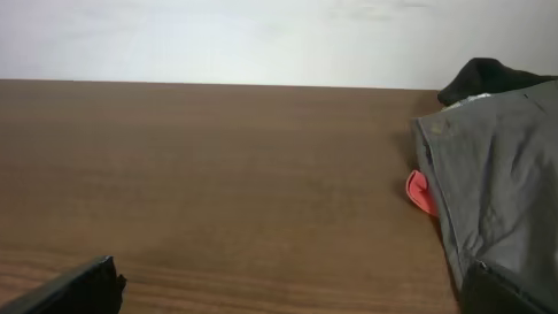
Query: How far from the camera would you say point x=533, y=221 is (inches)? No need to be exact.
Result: 11
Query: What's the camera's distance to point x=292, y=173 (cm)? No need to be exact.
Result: 42
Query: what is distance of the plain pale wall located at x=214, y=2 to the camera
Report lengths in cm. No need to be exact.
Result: 56
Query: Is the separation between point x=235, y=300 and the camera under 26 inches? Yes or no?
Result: yes
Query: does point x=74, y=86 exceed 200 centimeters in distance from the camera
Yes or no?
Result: no
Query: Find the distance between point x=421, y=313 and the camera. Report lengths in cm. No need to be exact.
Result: 27
